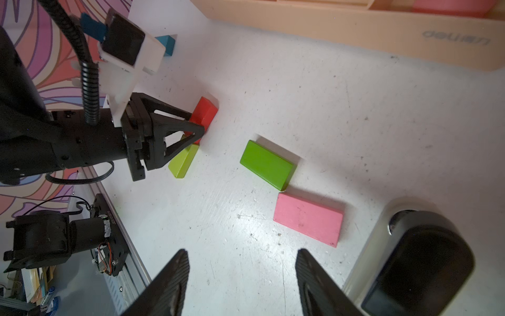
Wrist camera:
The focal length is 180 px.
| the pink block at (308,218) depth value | 16.7 cm |
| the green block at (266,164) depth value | 19.6 cm |
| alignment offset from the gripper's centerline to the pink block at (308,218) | 5.9 cm to the right / 3.5 cm down |
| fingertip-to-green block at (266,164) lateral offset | 2.2 cm to the right |
